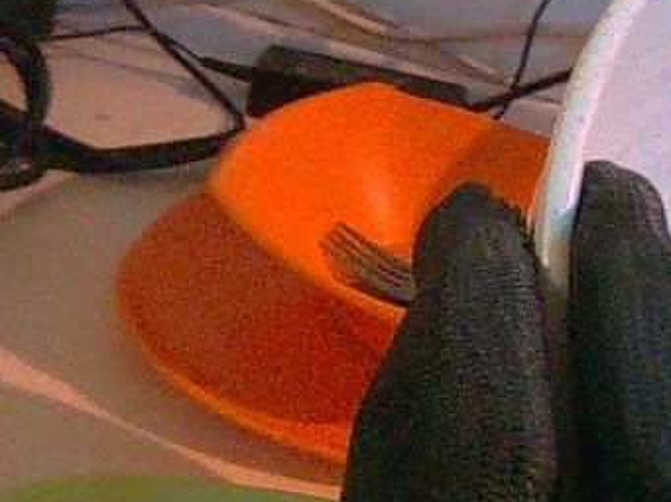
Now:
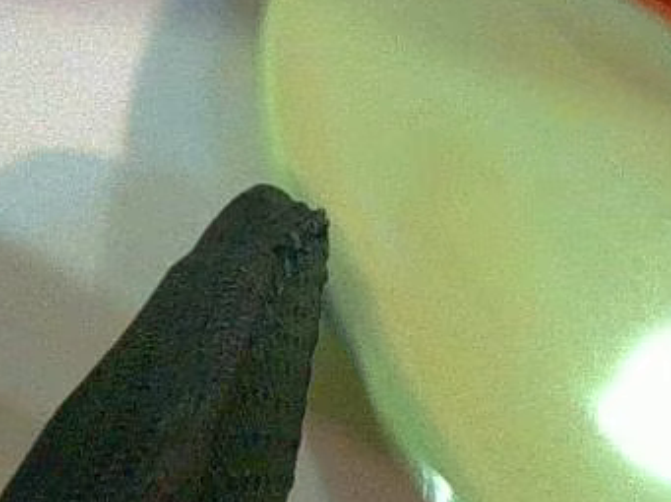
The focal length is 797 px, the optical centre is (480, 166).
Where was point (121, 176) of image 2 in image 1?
out of view
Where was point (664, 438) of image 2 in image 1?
out of view
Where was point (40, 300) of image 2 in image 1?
out of view
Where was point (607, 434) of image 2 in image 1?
out of view
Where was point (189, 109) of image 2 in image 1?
out of view
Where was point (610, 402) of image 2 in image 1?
out of view
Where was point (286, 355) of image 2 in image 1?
on the gripper
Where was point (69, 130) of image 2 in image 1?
out of view
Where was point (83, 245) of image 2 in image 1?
out of view
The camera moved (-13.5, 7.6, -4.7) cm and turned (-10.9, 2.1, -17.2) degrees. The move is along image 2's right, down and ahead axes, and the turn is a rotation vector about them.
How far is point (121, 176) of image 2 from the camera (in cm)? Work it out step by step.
In image 1: out of view, so can't triangulate
Estimated depth ≈ 13.3 cm
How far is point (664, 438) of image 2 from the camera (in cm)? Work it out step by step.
In image 1: out of view, so can't triangulate
Estimated depth ≈ 14.6 cm
